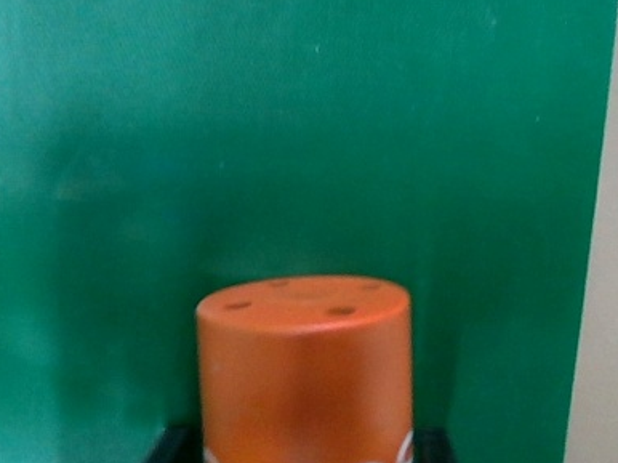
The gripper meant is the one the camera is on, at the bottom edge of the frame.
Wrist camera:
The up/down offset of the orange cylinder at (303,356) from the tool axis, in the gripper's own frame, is 42 mm up.
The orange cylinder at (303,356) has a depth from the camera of 116 mm.
